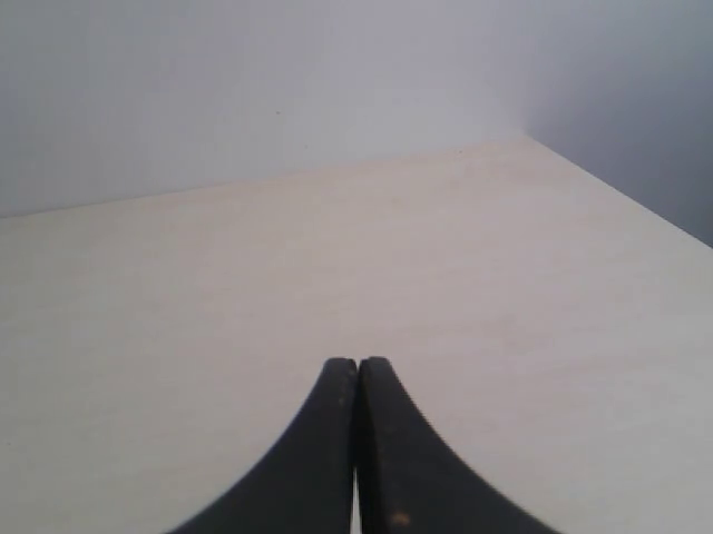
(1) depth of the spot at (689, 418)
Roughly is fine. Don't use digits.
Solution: thirty-three centimetres
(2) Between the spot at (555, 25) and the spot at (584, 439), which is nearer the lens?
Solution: the spot at (584, 439)
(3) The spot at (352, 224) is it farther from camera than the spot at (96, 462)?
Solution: yep
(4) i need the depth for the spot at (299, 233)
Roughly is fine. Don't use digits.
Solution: fifty-six centimetres
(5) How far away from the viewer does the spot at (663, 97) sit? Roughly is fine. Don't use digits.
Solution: seventy-three centimetres
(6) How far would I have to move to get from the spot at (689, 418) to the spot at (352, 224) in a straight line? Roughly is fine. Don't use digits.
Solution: thirty-three centimetres
